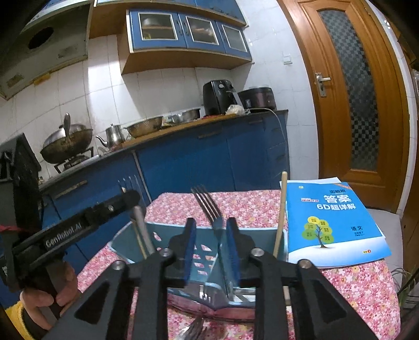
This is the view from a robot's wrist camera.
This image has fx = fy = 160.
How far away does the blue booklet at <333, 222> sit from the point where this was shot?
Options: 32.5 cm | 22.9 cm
22.9 cm
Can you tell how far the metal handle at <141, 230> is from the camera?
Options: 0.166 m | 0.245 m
0.166 m
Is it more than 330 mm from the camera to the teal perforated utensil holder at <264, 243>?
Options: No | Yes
No
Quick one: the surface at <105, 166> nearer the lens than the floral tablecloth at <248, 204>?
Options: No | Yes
No
